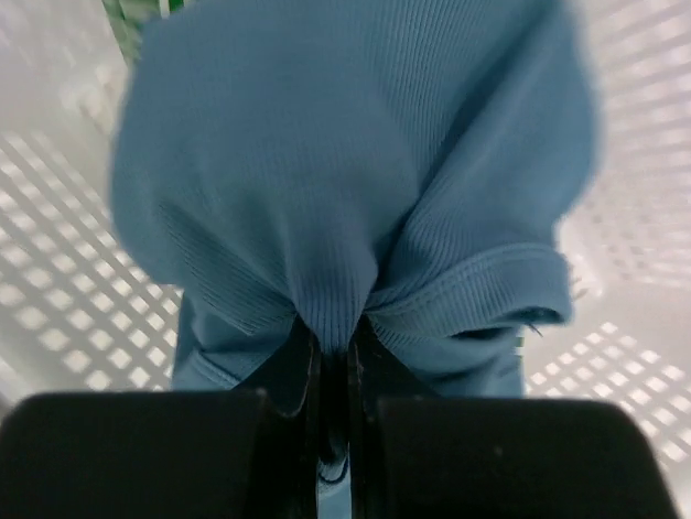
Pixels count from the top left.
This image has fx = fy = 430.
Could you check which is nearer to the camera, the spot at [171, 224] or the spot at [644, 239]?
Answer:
spot at [171, 224]
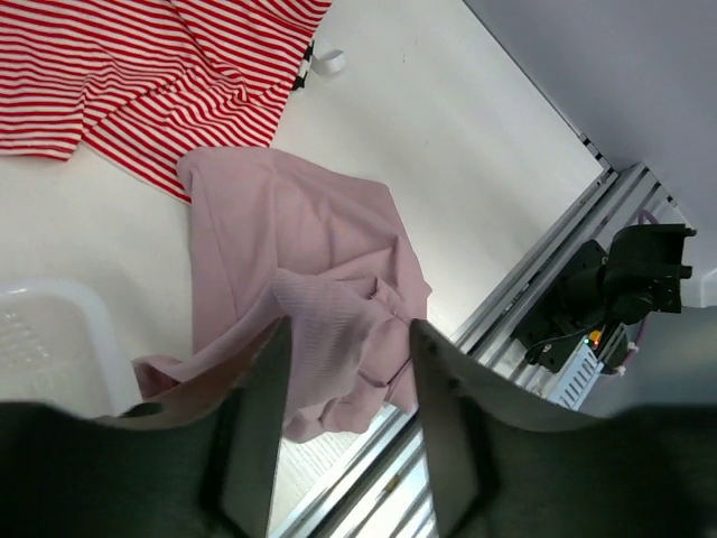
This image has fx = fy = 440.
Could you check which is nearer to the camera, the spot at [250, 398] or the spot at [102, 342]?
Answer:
spot at [250, 398]
